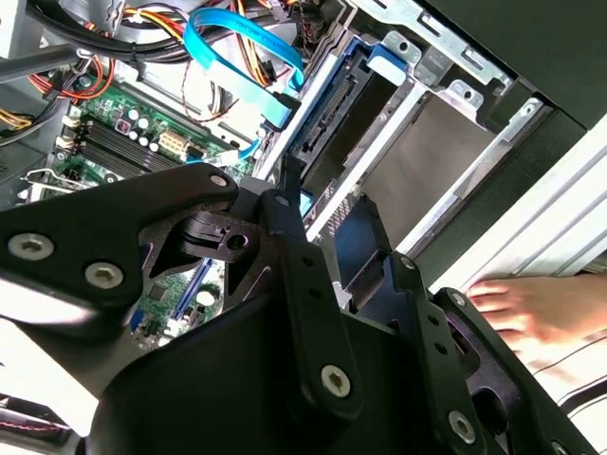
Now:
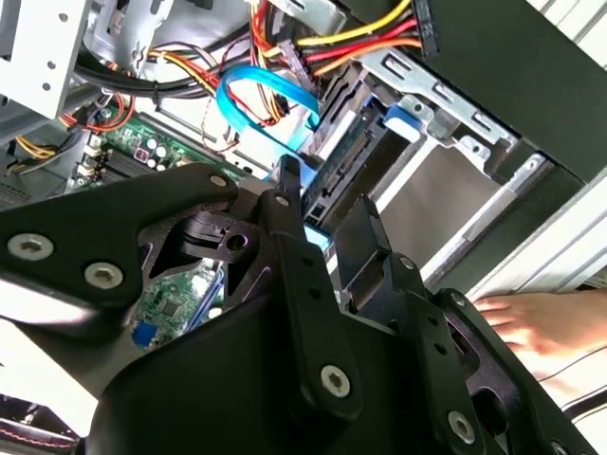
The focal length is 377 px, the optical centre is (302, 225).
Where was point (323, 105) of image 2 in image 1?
[310, 65]
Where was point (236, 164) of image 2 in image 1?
[222, 138]
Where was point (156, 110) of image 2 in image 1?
[138, 80]
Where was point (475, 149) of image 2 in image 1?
[467, 95]
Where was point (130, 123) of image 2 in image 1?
[110, 93]
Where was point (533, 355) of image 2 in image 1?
[532, 343]
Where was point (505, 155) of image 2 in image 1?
[499, 100]
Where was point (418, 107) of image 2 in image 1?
[404, 46]
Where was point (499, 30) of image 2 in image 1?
out of view
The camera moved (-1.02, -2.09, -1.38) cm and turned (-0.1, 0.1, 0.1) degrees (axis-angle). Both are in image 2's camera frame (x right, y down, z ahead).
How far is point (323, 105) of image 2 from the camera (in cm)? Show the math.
Match in image 1: (310, 65)
Lens distortion: small
Without the rotation = (310, 65) rotated by (0.1, -0.1, -0.1) degrees = (309, 64)
Disparity in y = 64 - 105 = -41 px
Pixels from centre = 64 - 225 = -161 px
Depth = (focal length * move down - pixels from centre * move ahead) / disparity = (377 * (-2.09) - (-161) * (-1.38)) / (-41) = (-787.93 - 222.18) / (-41) = -1010.11 / (-41) = 24.6 cm
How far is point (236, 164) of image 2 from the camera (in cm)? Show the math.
Match in image 1: (222, 138)
Lens distortion: small
Without the rotation = (222, 138) rotated by (0.1, -0.1, -0.1) degrees = (221, 137)
Disparity in y = 137 - 164 = -27 px
Pixels from centre = 137 - 225 = -88 px
Depth = (focal length * move down - pixels from centre * move ahead) / disparity = (377 * (-2.09) - (-88) * (-1.38)) / (-27) = (-787.93 - 121.44) / (-27) = -909.37 / (-27) = 33.7 cm
